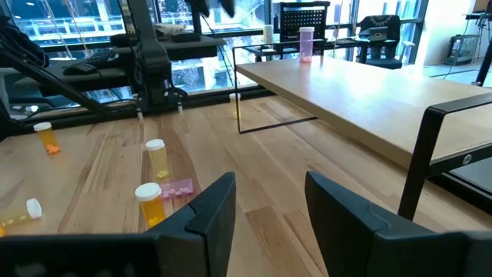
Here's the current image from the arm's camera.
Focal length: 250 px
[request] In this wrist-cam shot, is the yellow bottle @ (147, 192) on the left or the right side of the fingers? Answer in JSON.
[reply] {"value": "left"}
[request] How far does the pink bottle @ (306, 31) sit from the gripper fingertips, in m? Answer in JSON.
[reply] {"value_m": 0.404}
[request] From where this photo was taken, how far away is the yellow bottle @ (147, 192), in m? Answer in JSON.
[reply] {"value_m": 0.273}
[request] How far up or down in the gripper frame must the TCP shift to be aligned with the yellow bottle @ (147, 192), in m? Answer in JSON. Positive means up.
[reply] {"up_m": -0.096}
